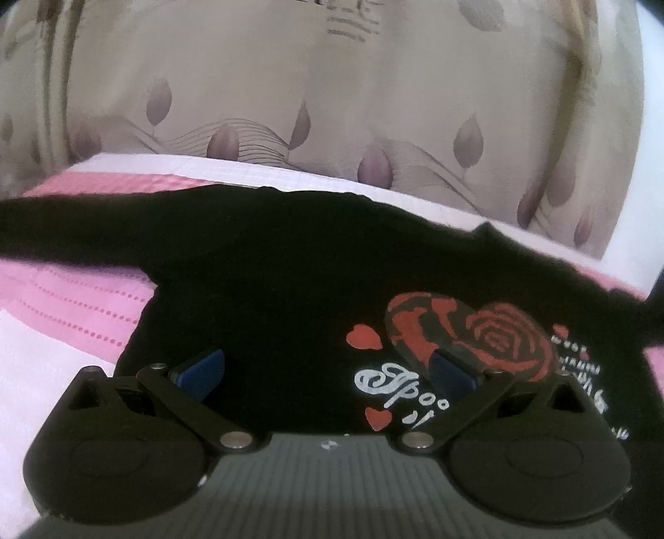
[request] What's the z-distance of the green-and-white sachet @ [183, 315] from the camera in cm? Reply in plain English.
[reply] The camera can't see the green-and-white sachet from here.
[request] Point to the beige curtain.
[reply] [332, 103]
